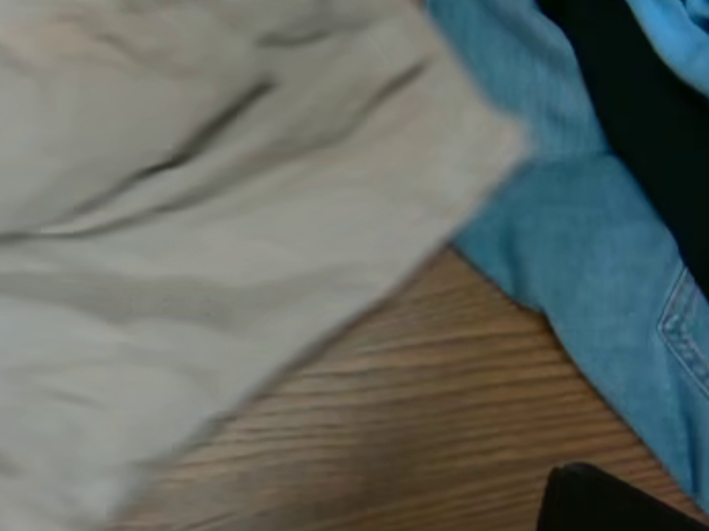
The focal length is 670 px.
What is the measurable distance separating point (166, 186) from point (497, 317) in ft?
0.66

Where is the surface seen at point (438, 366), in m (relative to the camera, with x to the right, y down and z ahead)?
(0.043, 0.055, 0.377)

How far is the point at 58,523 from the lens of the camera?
342 mm

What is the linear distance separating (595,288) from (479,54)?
15.1 centimetres

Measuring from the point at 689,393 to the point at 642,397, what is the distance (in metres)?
0.02

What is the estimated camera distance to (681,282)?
0.38 m

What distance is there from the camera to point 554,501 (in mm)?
100

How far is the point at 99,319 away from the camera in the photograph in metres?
0.37

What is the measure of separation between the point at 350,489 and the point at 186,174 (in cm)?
19.9

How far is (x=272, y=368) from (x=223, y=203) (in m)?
0.10

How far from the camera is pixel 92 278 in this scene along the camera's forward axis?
370 millimetres

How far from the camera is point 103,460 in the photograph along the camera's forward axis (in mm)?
350

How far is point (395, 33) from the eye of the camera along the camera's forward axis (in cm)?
41.6

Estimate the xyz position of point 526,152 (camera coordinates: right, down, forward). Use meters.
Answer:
(0.094, -0.064, 0.396)

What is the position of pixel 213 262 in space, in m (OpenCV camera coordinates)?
(-0.082, -0.002, 0.378)

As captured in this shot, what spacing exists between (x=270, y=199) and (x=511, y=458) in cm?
19.2

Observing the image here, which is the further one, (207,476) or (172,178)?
(172,178)

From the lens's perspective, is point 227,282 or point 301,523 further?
point 227,282

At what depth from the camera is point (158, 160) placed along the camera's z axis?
1.251 feet

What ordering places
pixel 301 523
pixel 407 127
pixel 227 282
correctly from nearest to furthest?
1. pixel 301 523
2. pixel 227 282
3. pixel 407 127

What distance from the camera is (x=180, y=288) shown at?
0.37m

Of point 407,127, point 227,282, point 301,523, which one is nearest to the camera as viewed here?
point 301,523
